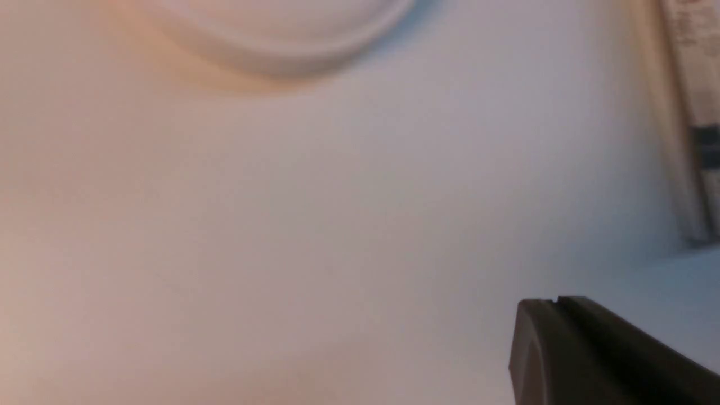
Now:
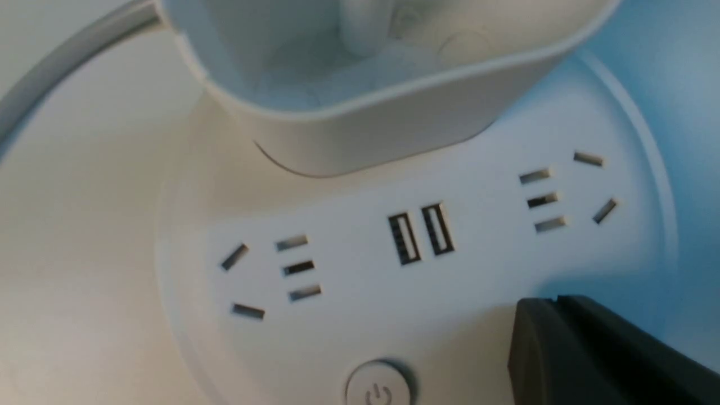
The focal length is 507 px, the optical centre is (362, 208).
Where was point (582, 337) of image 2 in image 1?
on the gripper
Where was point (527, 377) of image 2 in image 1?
on the gripper
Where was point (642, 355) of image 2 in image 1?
on the gripper
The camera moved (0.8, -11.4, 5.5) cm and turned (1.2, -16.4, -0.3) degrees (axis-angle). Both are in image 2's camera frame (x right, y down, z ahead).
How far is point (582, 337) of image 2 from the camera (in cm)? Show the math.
In image 1: it moves with the camera, so can't triangulate
Estimated depth ≈ 9.8 cm
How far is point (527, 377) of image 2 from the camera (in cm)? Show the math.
In image 1: it moves with the camera, so can't triangulate
Estimated depth ≈ 10.5 cm
